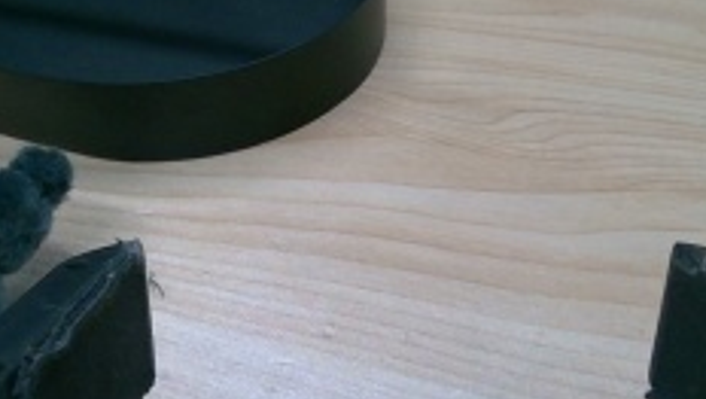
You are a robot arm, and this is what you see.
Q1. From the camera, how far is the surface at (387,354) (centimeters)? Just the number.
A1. 15.9

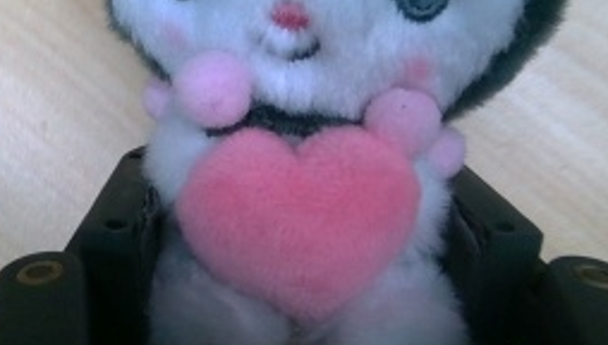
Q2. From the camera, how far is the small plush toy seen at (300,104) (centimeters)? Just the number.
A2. 7.7

